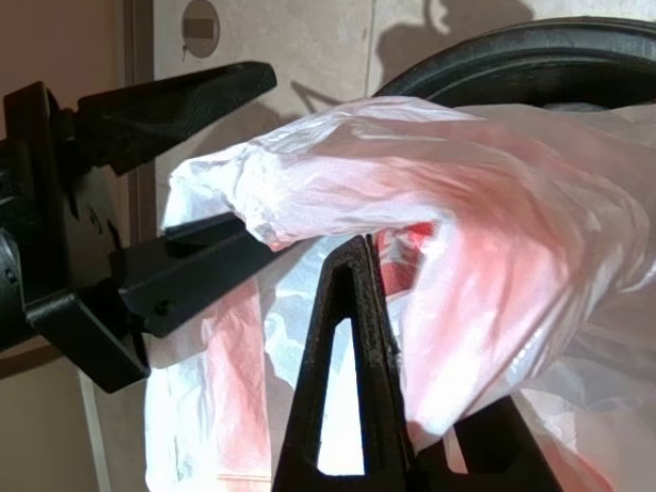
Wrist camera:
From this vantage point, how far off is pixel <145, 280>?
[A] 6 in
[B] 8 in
[B] 8 in

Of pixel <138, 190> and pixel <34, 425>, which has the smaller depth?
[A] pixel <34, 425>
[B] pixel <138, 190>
[B] pixel <138, 190>

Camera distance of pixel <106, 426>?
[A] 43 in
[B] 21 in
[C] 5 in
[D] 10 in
[A] 43 in

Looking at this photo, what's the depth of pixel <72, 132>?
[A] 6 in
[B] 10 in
[B] 10 in

